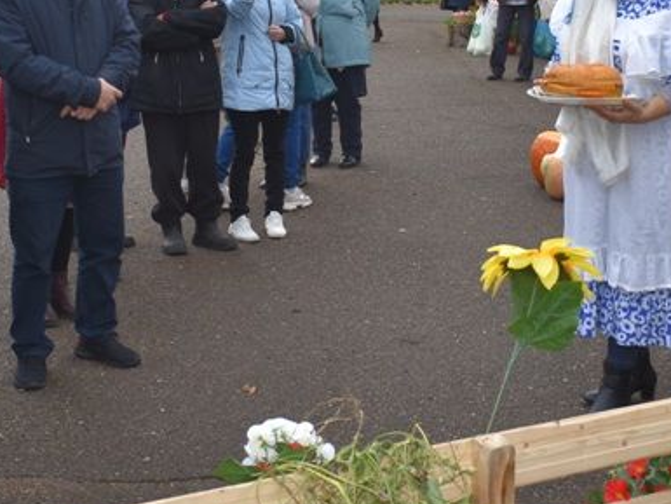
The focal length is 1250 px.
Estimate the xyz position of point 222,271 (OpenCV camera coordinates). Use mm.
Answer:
(-692, 112, 7679)

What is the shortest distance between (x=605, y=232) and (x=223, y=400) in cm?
183

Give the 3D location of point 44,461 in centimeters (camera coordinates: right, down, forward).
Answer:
(-114, 81, 500)

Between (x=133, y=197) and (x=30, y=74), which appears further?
(x=133, y=197)

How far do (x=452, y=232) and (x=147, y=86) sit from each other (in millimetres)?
2416

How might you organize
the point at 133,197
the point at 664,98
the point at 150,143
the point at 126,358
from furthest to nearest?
the point at 133,197 > the point at 150,143 > the point at 126,358 > the point at 664,98

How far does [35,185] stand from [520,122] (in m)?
8.28

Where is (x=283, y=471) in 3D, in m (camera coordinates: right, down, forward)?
(-0.10, 0.41, 2.45)

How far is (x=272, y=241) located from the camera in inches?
329

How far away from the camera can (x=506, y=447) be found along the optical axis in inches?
98.9

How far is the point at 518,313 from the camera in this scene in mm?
3014

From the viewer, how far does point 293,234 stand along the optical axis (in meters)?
8.53

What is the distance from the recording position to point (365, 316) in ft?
22.3

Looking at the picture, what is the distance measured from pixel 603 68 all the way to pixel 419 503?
2.70m

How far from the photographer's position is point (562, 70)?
4.74m

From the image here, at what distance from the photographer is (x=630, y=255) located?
196 inches

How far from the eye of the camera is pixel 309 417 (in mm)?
5385

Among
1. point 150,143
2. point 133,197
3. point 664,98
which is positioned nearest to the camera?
point 664,98

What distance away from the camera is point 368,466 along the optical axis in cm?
245

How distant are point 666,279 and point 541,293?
7.10 feet

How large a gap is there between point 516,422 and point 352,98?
556 centimetres

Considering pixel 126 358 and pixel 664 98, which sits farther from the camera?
pixel 126 358

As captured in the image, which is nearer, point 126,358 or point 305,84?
point 126,358
